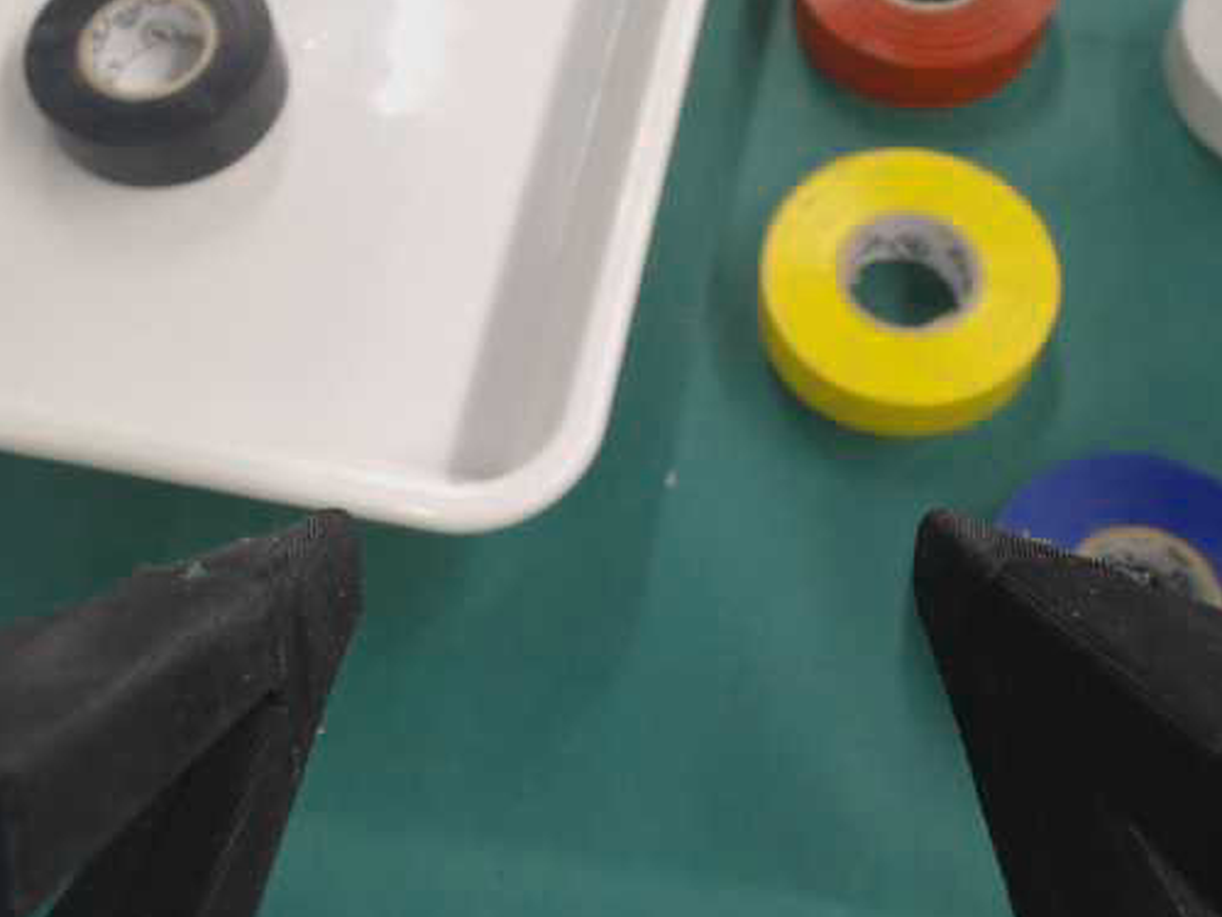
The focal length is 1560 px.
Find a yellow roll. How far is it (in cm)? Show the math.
Pixel: (898, 204)
Edges: (763, 292), (1059, 292)
Span in the image = 1059 − 763 = 296 px
Physical span ≈ 7.3 cm
Distance from the camera = focal length × physical span ÷ span in the image = 1560 × 7.3 ÷ 296 = 38.5 cm
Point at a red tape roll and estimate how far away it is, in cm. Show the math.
Pixel: (903, 52)
Edges: (797, 9), (1054, 9)
Span in the image = 1054 − 797 = 257 px
Physical span ≈ 6.9 cm
Distance from the camera = focal length × physical span ÷ span in the image = 1560 × 6.9 ÷ 257 = 41.9 cm
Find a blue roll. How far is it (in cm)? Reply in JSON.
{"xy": [1154, 517], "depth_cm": 36.3}
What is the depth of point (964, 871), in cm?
34.6
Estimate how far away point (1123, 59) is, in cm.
43.7
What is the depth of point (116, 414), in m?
0.39
